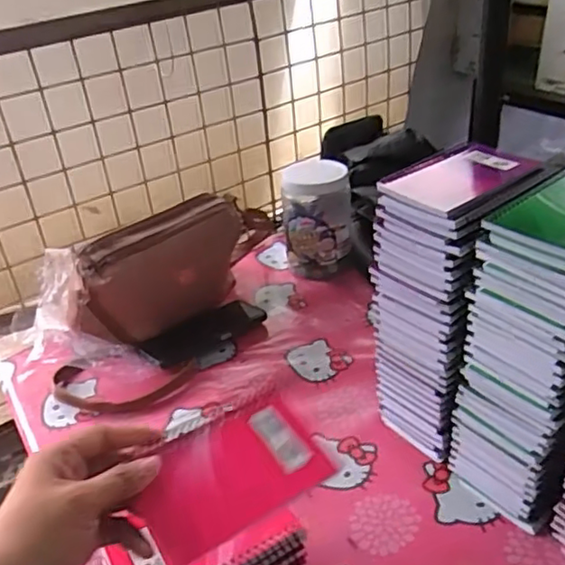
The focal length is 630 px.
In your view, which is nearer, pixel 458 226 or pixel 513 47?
pixel 458 226

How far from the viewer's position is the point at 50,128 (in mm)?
839

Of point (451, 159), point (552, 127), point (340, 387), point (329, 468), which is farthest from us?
point (552, 127)

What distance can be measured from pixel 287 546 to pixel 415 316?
23.3 centimetres

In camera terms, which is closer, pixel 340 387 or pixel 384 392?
pixel 384 392

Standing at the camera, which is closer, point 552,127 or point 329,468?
point 329,468

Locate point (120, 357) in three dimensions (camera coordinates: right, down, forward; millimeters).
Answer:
(-207, 96, 812)

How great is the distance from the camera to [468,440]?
1.949 ft

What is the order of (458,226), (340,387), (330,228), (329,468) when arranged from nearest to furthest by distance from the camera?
1. (329,468)
2. (458,226)
3. (340,387)
4. (330,228)

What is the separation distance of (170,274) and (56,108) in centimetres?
26.7

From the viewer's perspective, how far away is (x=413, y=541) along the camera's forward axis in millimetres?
575

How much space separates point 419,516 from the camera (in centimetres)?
59.6

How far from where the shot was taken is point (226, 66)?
95.3 cm

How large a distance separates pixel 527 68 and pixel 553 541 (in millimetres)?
817

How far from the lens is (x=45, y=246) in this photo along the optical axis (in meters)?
0.89

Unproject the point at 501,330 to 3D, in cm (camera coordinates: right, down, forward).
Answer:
(17.4, 3.8, 50.3)

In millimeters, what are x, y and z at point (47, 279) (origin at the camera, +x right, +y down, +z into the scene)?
(-332, -4, 898)

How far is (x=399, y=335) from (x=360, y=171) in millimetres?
451

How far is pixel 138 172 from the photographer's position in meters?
0.93

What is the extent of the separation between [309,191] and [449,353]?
1.305ft

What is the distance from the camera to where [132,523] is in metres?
0.41

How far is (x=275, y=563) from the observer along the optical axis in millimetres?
469
